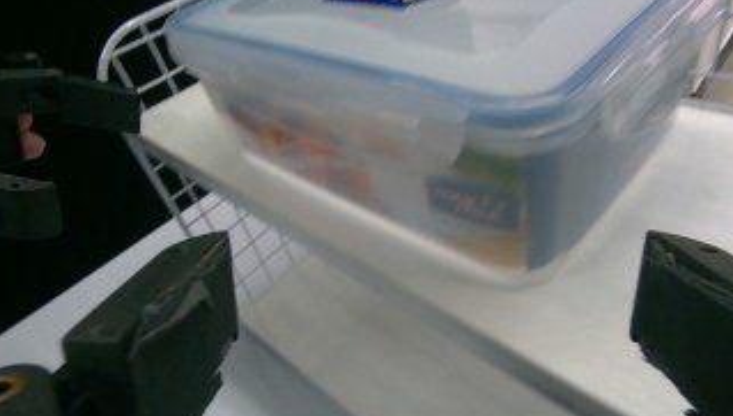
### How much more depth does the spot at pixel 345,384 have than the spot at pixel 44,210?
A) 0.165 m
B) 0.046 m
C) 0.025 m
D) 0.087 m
A

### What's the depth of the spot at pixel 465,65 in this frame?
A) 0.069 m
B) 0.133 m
B

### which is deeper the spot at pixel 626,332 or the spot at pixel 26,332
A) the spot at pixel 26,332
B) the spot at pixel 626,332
A

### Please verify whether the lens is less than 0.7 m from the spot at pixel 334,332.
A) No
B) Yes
B

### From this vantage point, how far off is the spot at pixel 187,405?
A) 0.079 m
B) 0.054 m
A

